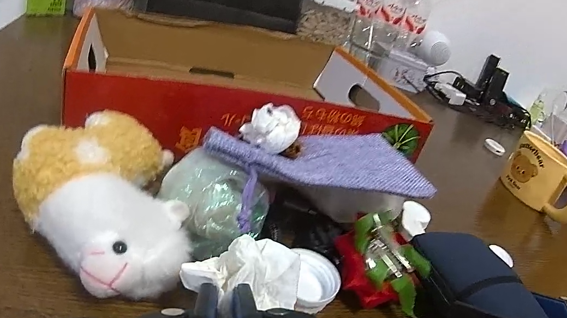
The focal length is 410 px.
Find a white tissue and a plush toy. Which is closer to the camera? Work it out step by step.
White tissue: at (273, 127), depth ≈ 25.9 cm
Plush toy: at (79, 181), depth ≈ 19.7 cm
Depths: 19.7 < 25.9
Closer to the camera: plush toy
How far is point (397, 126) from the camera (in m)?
0.34
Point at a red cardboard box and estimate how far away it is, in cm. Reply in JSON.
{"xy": [188, 88], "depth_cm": 28.0}
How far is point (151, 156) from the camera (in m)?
0.25
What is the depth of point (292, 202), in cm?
27.7
